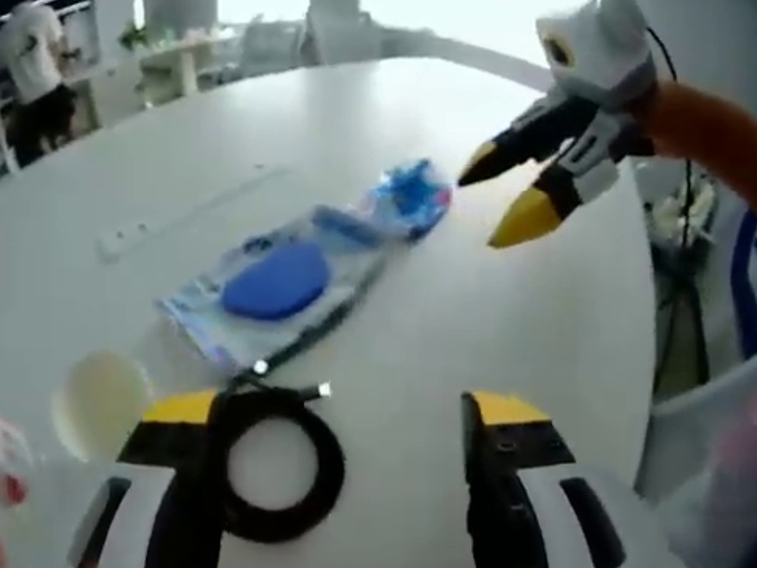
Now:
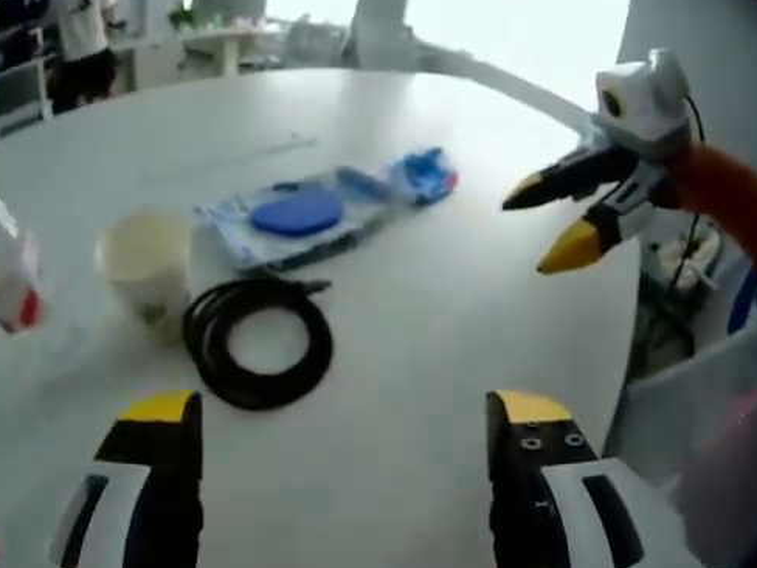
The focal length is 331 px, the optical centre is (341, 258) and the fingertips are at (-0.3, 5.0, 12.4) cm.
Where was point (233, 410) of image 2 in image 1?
[246, 542]
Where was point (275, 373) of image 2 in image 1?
[287, 507]
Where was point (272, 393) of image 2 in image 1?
[285, 525]
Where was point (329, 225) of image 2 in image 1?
[315, 297]
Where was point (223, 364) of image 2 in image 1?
[229, 499]
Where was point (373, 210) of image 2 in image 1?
[362, 263]
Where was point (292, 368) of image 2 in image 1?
[304, 499]
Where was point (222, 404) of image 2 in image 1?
[235, 537]
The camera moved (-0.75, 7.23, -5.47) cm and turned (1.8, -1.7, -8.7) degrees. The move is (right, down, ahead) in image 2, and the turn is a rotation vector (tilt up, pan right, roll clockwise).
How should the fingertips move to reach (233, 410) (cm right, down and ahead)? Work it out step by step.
Match in image 1: (246, 542)
Lens distortion: too large to triangulate
Depth by eye ≈ 19.3 cm
Right of the camera ≈ -7.2 cm
Down from the camera ≈ 10.1 cm
From the fingertips = (right, down, depth) - fingertips = (-7.2, 10.1, 19.3) - (-0.3, 5.0, 12.4) = (-6.9, 5.1, 6.9) cm
Would closing now pinch that exact spot? no
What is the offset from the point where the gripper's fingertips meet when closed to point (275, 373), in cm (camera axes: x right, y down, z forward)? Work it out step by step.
Match in image 1: (287, 507)
Lens distortion: too large to triangulate
Depth by eye ≈ 22.1 cm
Right of the camera ≈ -4.7 cm
Down from the camera ≈ 8.2 cm
From the fingertips = (right, down, depth) - fingertips = (-4.7, 8.2, 22.1) - (-0.3, 5.0, 12.4) = (-4.4, 3.2, 9.7) cm
Would closing now pinch that exact spot? no
